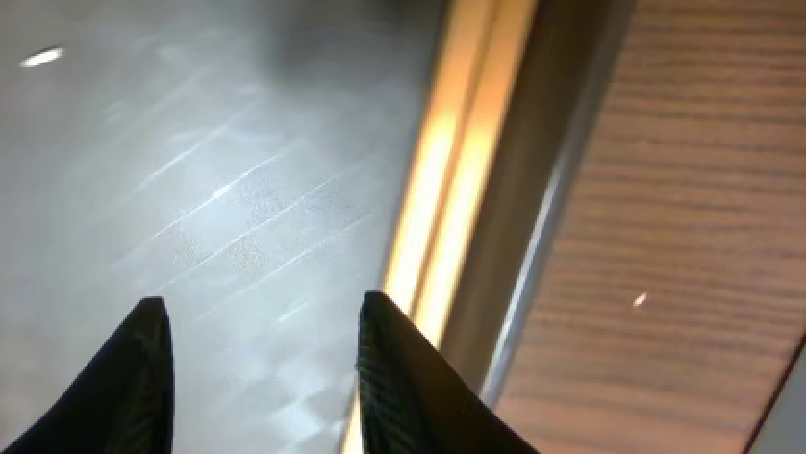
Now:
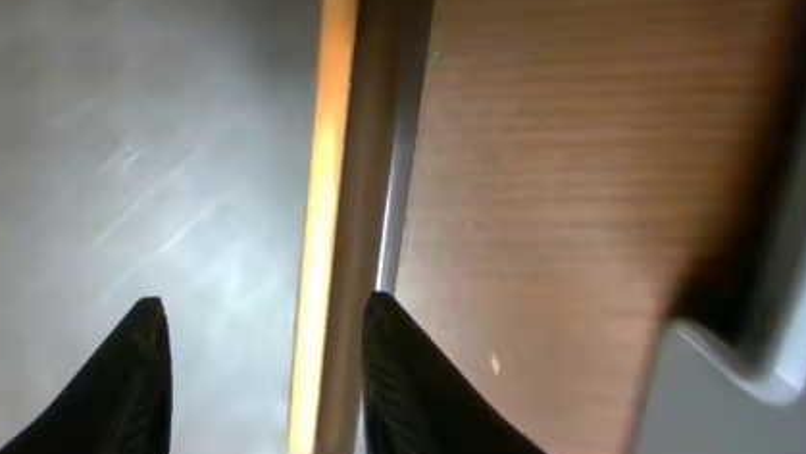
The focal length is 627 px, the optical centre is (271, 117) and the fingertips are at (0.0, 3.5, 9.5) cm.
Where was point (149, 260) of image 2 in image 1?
[264, 165]
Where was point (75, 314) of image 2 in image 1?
[166, 226]
